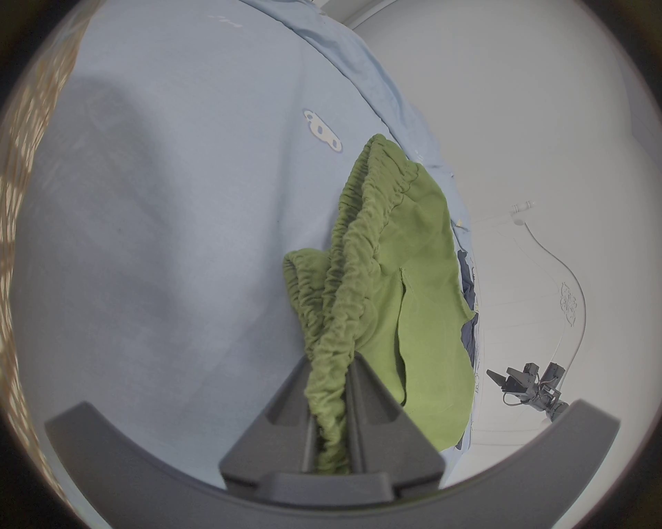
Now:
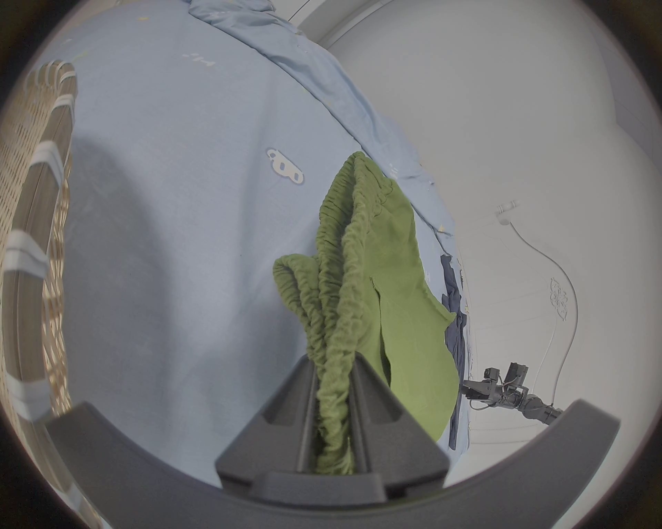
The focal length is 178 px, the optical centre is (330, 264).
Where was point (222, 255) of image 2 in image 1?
[254, 217]
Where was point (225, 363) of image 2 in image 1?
[254, 364]
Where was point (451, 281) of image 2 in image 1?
[467, 277]
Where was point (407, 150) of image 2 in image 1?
[430, 139]
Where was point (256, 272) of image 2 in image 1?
[296, 244]
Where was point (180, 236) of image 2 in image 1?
[198, 187]
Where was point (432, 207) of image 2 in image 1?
[452, 199]
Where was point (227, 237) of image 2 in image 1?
[260, 196]
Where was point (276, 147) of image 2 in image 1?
[313, 110]
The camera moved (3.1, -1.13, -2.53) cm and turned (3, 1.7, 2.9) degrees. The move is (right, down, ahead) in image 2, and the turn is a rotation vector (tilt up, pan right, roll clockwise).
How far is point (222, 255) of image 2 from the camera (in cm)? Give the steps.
Same point in image 1: (254, 217)
Lens distortion: too large to triangulate
Depth ≈ 10.9 cm
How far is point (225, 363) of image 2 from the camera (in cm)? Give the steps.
Same point in image 1: (254, 364)
Lens distortion: too large to triangulate
Depth ≈ 9.0 cm
